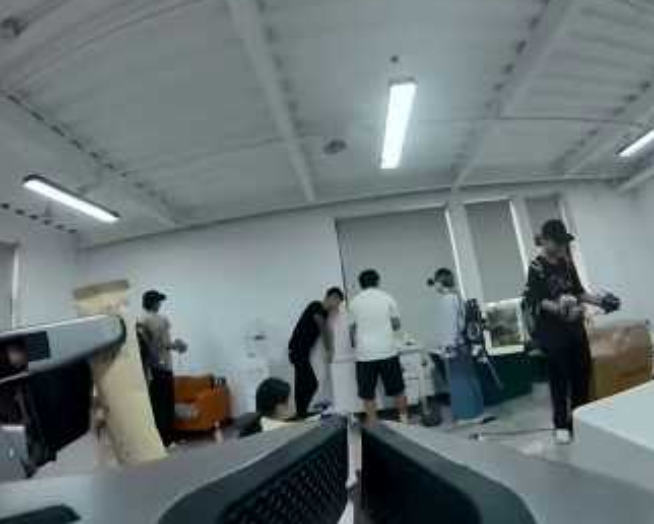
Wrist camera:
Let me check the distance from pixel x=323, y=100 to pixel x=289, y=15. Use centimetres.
About 82.9 centimetres.
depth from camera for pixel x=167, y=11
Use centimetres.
Depth: 136.4 centimetres.
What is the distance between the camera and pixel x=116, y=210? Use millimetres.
The camera is 3635 millimetres from pixel x=116, y=210.
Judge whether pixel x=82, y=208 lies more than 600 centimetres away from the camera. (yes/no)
no
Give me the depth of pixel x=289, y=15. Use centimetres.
The camera is 153.6 centimetres from pixel x=289, y=15.
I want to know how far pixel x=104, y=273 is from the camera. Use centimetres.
That's 402.4 centimetres.
